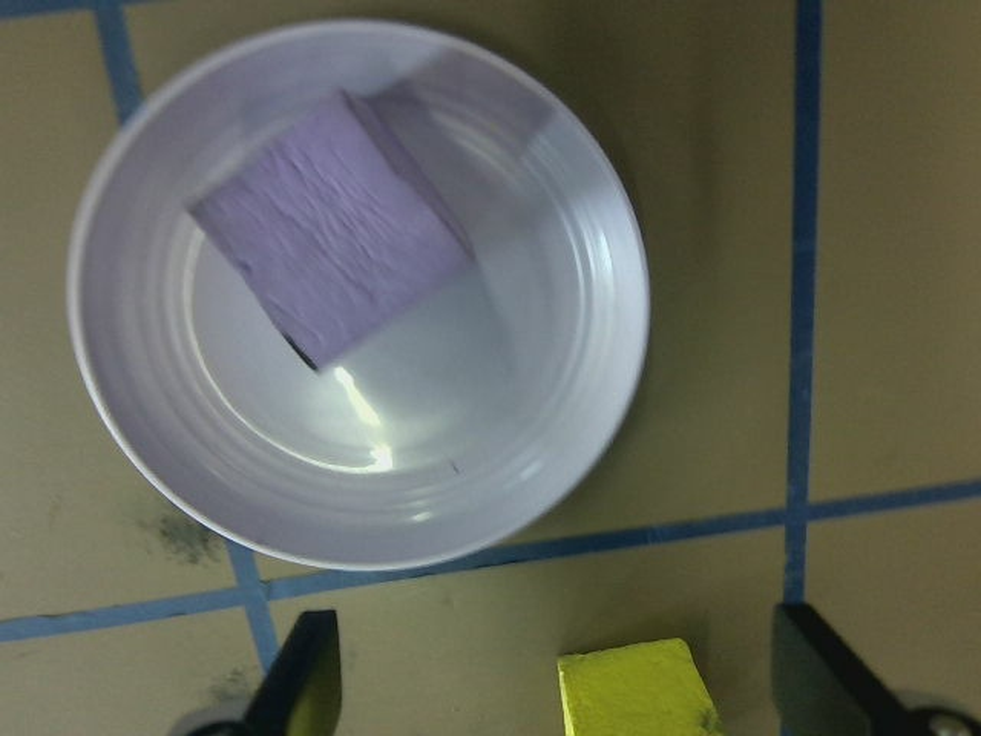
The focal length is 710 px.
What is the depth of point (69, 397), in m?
0.28
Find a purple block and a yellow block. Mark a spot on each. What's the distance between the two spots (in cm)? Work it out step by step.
Purple block: pixel (334, 226), depth ≈ 20.0 cm
Yellow block: pixel (638, 689), depth ≈ 30.7 cm
Offset in the image plane ≈ 20.9 cm
Depth offset = 30.7 - 20.0 = 10.7 cm
Straight-line distance = sqrt(offset in the image plane^2 + depth offset^2) = sqrt(20.9^2 + 10.7^2) = 23.5 cm
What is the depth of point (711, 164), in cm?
26.6
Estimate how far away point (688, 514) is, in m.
0.31
